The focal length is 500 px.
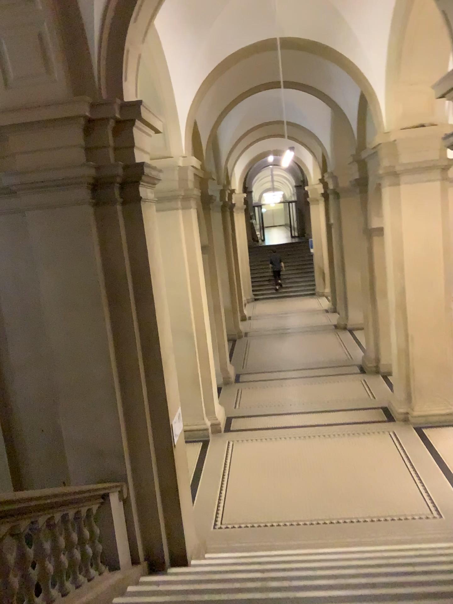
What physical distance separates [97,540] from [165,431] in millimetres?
1123

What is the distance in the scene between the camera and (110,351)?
4.41 meters

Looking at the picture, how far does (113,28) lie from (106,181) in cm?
122

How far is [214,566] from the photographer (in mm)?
4477

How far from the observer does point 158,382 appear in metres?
4.72

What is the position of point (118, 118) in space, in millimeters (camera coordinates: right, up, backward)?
(-910, 1515, -4195)

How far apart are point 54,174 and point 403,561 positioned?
14.0ft

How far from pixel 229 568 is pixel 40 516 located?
196cm

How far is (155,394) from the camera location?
4.72 m

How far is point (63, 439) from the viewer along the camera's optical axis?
4.51m

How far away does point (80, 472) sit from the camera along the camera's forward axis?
4527 millimetres

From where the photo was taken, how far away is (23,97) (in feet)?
13.1

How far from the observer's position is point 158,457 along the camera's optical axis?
15.5ft

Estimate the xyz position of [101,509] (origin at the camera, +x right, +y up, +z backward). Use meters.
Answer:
(-1.01, -1.68, -4.05)

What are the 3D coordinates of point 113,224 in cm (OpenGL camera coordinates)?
(-99, 66, -439)

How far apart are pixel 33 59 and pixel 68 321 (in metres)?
2.09

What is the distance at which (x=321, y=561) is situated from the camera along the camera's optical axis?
172 inches

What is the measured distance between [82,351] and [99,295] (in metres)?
0.51
